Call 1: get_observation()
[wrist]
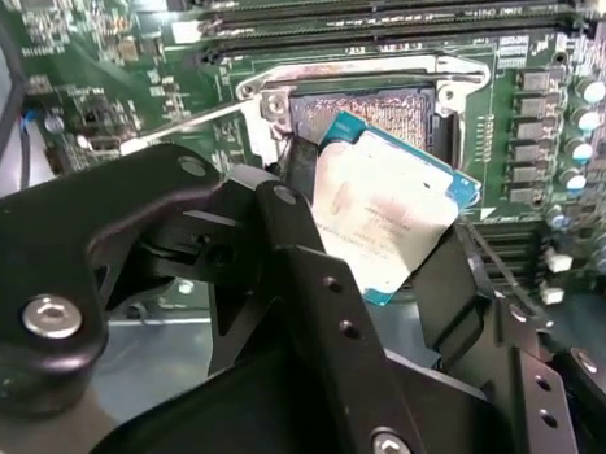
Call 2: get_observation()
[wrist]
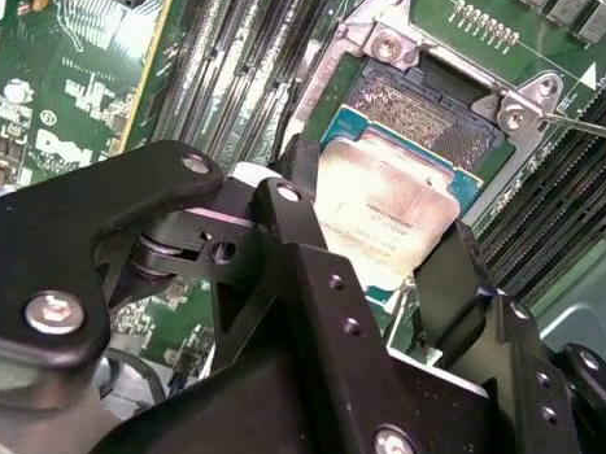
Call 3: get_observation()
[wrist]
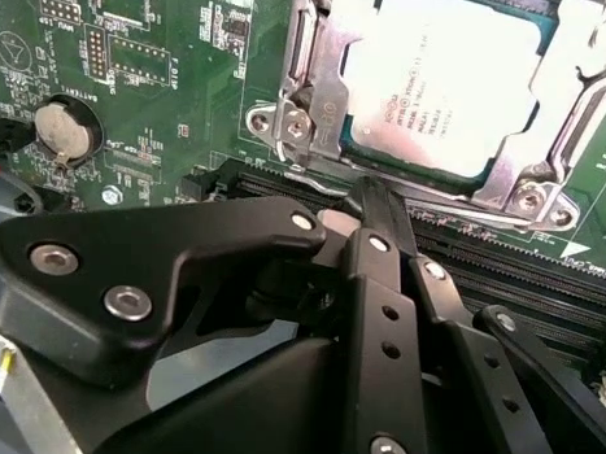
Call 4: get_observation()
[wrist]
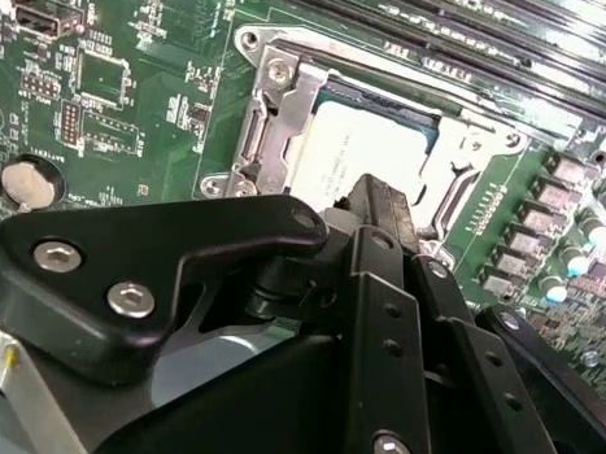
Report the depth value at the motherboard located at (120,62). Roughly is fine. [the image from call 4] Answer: Approximately 0.18m
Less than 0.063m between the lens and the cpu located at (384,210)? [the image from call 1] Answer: No
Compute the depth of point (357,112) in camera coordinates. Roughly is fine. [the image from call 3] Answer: Approximately 0.14m
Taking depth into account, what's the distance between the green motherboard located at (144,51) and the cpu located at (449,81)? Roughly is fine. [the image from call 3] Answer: Approximately 0.09m
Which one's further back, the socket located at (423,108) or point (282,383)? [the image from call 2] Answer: The socket located at (423,108)
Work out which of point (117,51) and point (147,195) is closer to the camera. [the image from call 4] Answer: Point (117,51)
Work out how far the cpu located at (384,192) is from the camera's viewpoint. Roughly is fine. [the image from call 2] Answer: Approximately 0.15m
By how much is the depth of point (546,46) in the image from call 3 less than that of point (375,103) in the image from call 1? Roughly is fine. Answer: 0.09m
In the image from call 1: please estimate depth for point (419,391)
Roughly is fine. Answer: Approximately 0.08m
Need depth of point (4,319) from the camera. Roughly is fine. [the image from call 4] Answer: Approximately 0.07m
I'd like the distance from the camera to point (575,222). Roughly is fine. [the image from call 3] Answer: Approximately 0.15m
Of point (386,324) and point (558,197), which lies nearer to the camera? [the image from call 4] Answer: Point (386,324)
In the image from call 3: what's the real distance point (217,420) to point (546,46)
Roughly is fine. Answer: Approximately 0.11m
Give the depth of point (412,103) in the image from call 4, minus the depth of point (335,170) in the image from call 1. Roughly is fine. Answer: 0.03m
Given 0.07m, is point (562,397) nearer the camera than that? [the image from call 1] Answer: No
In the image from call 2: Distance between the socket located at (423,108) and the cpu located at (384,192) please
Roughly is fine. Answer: Approximately 0.03m
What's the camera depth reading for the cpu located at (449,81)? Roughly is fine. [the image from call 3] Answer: Approximately 0.13m
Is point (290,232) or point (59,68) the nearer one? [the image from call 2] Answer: Point (290,232)
